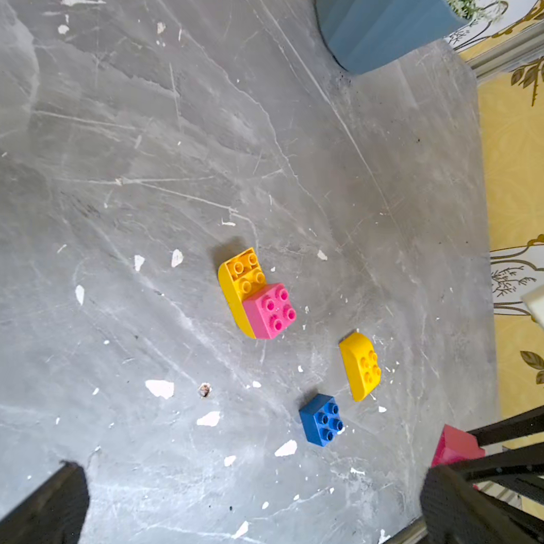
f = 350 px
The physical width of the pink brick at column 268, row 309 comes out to 3.6cm.
